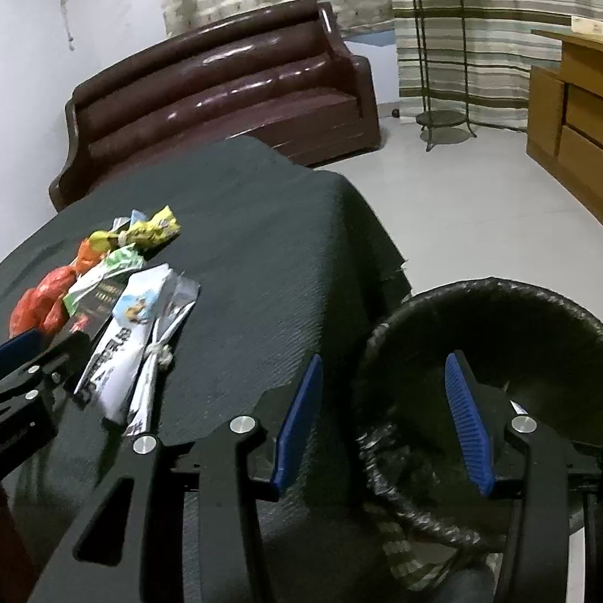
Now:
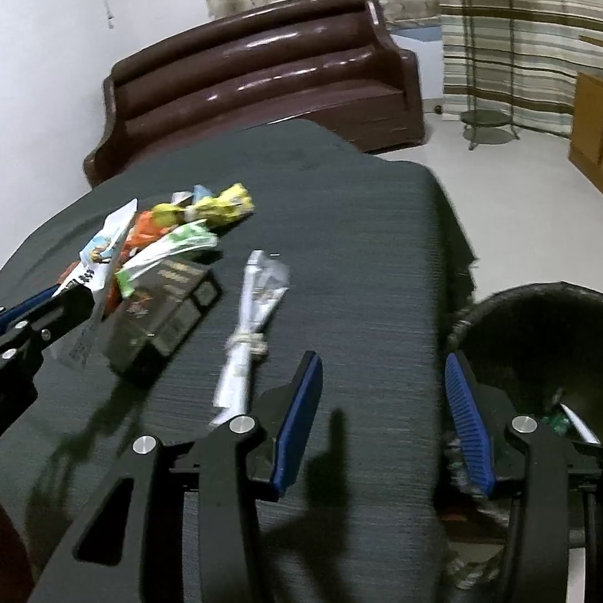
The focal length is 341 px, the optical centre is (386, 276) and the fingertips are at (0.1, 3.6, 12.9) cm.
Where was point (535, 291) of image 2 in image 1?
[461, 289]
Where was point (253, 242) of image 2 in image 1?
[176, 262]
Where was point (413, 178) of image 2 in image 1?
[328, 187]
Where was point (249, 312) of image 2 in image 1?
[159, 326]
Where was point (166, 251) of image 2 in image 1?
[101, 275]
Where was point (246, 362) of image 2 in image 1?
[153, 371]
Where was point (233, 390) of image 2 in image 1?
[141, 396]
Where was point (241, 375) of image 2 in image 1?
[147, 383]
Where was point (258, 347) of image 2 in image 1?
[164, 358]
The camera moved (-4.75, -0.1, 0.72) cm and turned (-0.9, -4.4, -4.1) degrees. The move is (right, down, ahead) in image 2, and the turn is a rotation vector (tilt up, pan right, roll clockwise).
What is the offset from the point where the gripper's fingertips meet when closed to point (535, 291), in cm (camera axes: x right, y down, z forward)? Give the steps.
Same point in image 1: (461, 289)
Lens distortion: too large to triangulate
Depth ≈ 30.0 cm
Right of the camera ≈ 14.1 cm
Down from the camera ≈ 1.4 cm
From the fingertips = (right, down, depth) - fingertips = (14.1, 1.4, 30.0) - (0.1, 3.6, 12.9) = (14.0, -2.2, 17.1) cm
Would the fingertips close on that exact spot? no
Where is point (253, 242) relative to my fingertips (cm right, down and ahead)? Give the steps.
Same point in image 1: (176, 262)
Lens distortion: too large to triangulate
Depth ≈ 23.4 cm
Right of the camera ≈ -9.7 cm
Down from the camera ≈ -2.5 cm
From the fingertips = (right, down, depth) - fingertips = (-9.7, -2.5, 23.4) - (0.1, 3.6, 12.9) = (-9.8, -6.1, 10.5) cm
Would the fingertips close on that exact spot? no
